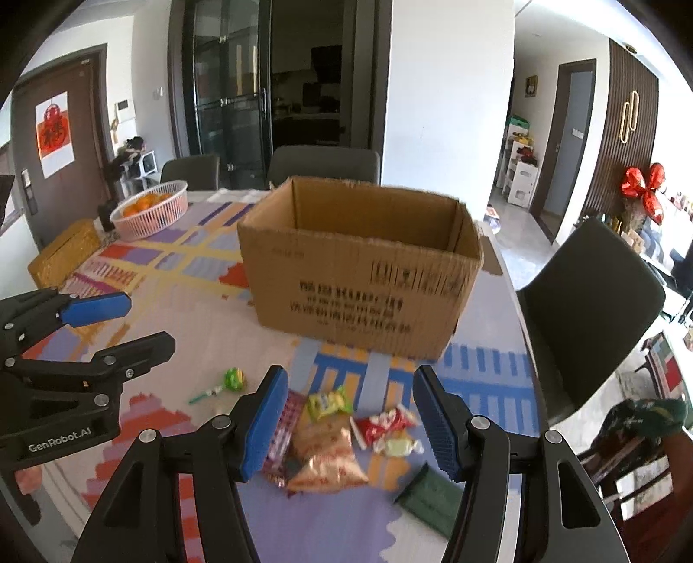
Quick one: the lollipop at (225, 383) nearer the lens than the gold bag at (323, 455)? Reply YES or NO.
NO
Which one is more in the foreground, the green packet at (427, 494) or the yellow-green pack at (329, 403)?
the green packet
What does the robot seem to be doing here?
It seems to be packing snacks from the table into a cardboard box.
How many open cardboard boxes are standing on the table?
There is one open cardboard box on the table.
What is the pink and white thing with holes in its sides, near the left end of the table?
A plastic basket of orange fruit
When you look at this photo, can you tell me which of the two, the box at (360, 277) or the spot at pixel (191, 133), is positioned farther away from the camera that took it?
the spot at pixel (191, 133)
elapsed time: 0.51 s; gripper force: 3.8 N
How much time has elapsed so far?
So far, 0.51 s has elapsed.
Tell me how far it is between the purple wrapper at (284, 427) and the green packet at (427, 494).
5.9 in
